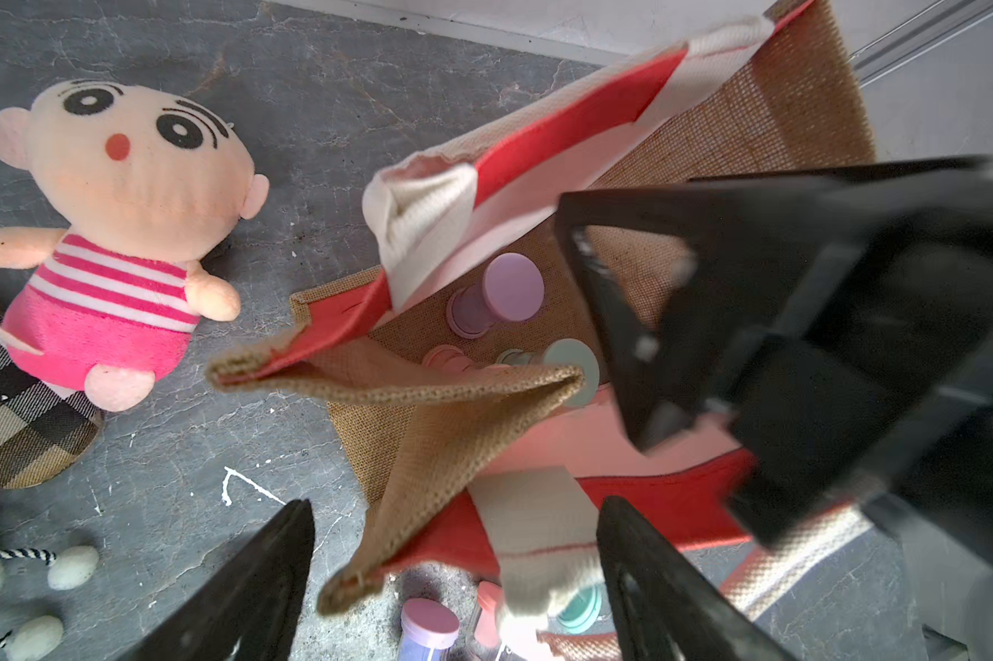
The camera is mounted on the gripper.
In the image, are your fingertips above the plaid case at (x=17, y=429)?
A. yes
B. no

B

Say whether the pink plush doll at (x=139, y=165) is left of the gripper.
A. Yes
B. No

A

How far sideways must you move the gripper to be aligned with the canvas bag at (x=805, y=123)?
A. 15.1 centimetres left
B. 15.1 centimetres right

B

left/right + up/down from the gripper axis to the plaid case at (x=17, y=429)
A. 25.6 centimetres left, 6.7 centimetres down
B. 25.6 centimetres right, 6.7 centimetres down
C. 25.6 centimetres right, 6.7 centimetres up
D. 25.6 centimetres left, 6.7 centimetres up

A

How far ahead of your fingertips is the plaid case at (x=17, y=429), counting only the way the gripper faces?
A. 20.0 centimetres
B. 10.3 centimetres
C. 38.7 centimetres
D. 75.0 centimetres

B

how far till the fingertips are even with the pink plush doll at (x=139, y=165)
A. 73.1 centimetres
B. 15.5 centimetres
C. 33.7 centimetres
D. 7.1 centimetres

B

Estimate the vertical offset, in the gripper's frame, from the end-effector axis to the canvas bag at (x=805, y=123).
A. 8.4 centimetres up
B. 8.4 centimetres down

A

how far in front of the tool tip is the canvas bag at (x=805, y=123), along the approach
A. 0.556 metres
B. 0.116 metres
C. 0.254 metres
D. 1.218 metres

B

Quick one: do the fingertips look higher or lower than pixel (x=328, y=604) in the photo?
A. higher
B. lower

A

